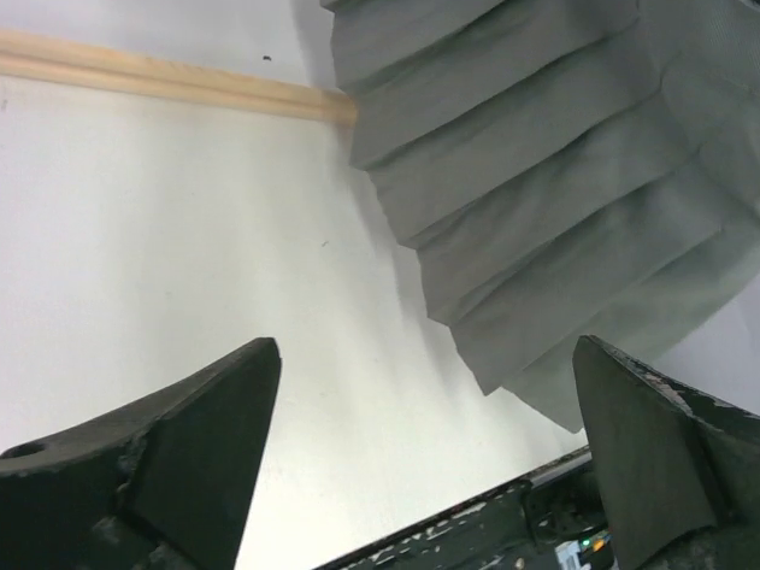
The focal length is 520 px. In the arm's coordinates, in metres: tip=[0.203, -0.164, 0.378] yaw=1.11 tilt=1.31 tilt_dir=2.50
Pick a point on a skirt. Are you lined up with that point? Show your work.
Skirt: pixel (604, 133)
Where the gripper would land, going straight down: (188, 439)
Gap right in the picture ≈ 0.173 m
Gap up in the picture ≈ 0.180 m
Picture right, in the arm's axes = (cos(yaw), sin(yaw)) = (cos(1.11), sin(1.11)) = (0.445, 0.896)
Picture up, in the arm's axes = (-sin(yaw), cos(yaw)) = (-0.896, 0.445)
Move = gap right × picture right + gap up × picture up = 0.173 × (0.445, 0.896) + 0.180 × (-0.896, 0.445) = (-0.084, 0.235) m
New position = tip + move = (0.203, -0.164) + (-0.084, 0.235) = (0.119, 0.071) m
Distance to move = √((-0.084)² + 0.235²) = 0.250 m
Lined up (within 0.02 m)? 0.250 ≥ 0.02, so no
